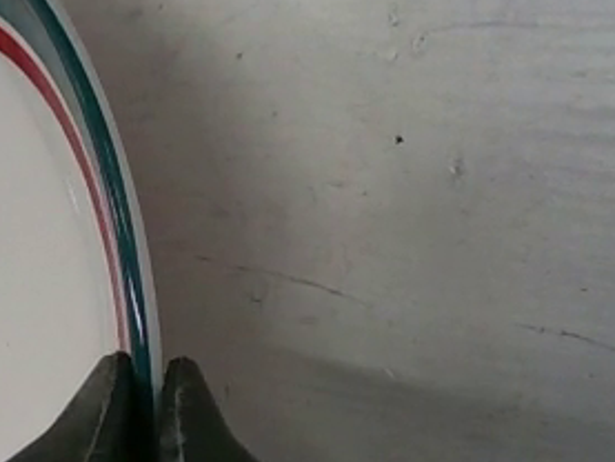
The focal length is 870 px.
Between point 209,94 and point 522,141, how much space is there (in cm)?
6.4

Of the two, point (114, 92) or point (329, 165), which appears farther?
point (114, 92)

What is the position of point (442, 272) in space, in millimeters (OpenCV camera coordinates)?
(23, 7, 154)

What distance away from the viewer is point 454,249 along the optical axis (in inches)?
6.03

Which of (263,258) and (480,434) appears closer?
(480,434)

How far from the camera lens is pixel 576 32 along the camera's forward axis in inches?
5.60

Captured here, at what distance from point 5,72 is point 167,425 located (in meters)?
0.115

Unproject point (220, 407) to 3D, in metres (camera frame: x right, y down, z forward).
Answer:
(-0.018, 0.037, 0.180)

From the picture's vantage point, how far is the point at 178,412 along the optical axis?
0.111 meters

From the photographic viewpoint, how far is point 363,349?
0.163m

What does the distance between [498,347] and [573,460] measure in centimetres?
2.1

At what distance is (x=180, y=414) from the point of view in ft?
0.360

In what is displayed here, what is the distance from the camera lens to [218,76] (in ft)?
0.579

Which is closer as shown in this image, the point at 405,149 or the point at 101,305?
the point at 405,149

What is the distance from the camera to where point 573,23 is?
5.60 inches

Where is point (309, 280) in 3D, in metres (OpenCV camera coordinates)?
(0.000, 0.010, 0.168)

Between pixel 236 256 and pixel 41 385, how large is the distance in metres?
0.059

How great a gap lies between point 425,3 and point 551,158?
0.034 metres

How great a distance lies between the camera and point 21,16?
173 millimetres

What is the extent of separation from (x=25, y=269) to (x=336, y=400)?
0.263 ft

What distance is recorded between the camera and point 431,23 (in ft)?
0.504
